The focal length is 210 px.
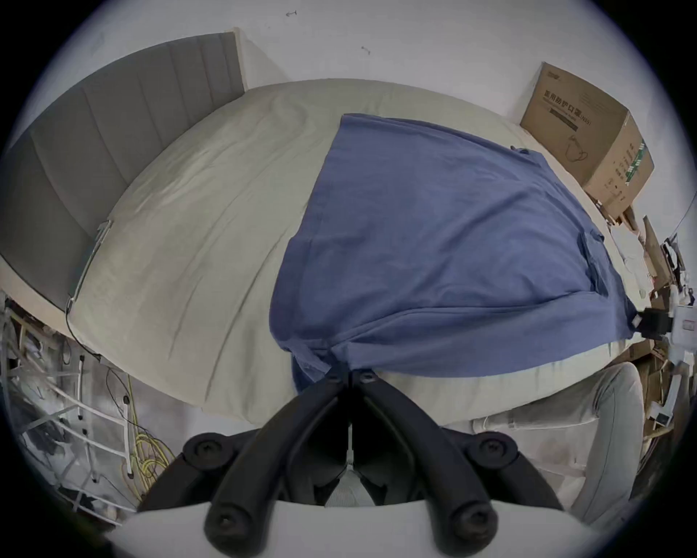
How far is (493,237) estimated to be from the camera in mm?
201

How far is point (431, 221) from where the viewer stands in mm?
202

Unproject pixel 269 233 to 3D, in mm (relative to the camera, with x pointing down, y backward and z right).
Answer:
(-44, -185, -76)

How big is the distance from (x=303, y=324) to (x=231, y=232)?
0.125 meters

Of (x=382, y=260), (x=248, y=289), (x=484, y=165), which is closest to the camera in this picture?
(x=248, y=289)

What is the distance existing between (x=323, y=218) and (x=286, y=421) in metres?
0.176

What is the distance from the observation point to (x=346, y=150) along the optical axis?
0.262 meters

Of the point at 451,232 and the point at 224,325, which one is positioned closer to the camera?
the point at 224,325

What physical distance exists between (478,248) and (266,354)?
0.227m

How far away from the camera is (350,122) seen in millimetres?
318

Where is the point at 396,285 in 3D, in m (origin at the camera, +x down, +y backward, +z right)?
(0.004, -0.168, 0.040)

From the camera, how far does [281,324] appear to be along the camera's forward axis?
0.480 ft

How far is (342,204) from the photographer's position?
0.678 feet

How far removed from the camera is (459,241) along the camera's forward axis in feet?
0.645

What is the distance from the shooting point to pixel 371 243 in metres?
0.188

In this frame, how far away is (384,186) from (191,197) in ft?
0.852

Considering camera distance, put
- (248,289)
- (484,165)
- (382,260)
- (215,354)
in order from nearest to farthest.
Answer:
(215,354) → (248,289) → (382,260) → (484,165)

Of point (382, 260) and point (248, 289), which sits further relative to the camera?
point (382, 260)

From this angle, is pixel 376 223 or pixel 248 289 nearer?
pixel 248 289

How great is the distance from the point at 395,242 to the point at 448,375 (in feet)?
0.414

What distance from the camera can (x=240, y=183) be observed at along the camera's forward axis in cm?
22.5

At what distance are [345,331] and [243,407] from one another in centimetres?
9.8

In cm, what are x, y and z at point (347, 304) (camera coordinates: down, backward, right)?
(1.9, -15.7, -0.1)
